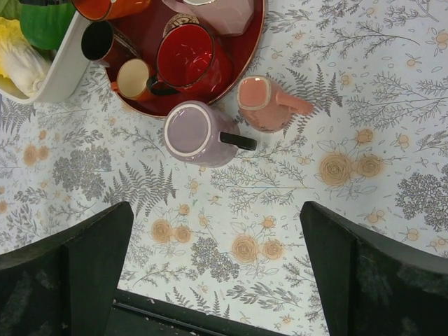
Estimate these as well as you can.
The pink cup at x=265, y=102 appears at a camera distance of 36 cm.
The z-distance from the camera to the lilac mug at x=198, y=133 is 39 cm.
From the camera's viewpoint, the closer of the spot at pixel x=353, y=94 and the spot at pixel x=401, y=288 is the spot at pixel x=401, y=288.
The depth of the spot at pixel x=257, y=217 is 45 cm.
